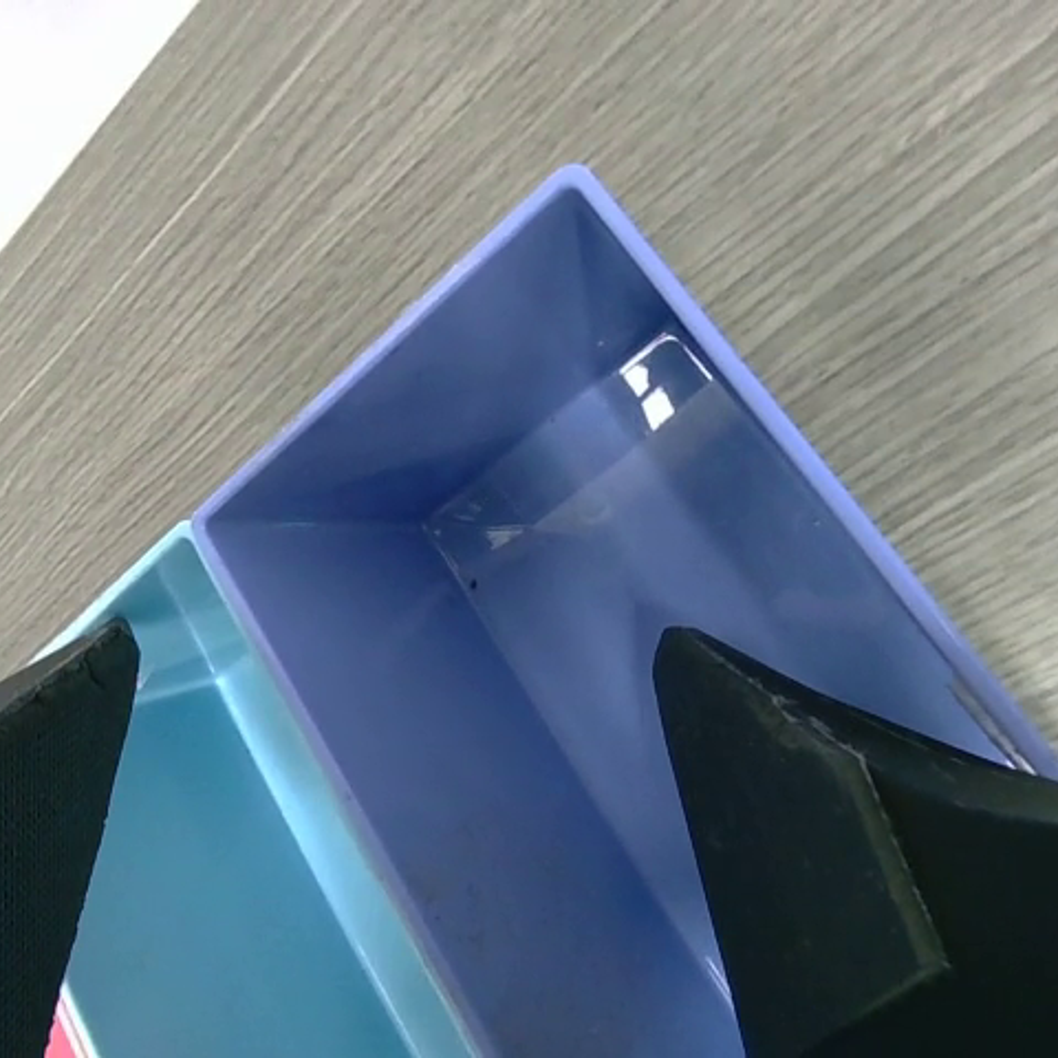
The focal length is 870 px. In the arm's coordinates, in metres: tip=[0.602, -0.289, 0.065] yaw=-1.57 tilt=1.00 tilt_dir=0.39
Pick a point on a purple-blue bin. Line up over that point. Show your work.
Purple-blue bin: at (552, 474)
Where the gripper would land: (405, 639)
Error right in the image ≈ 0.012 m
Error up in the image ≈ 0.030 m
Image right, in the arm's axes = (cos(yaw), sin(yaw)) = (cos(-1.57), sin(-1.57)) = (0.001, -1.000)
Image up, in the arm's axes = (-sin(yaw), cos(yaw)) = (1.000, 0.001)
Move = error right * image right + error up * image up = 0.012 * (0.001, -1.000) + 0.030 * (1.000, 0.001) = (0.030, -0.012) m
Goal = tip + move = (0.602, -0.289) + (0.030, -0.012) = (0.632, -0.301) m
Length of the move = sqrt(0.030^2 + (-0.012)^2) = 0.032 m
Lined up already (within 0.02 m)? 0.032 >= 0.02, so no
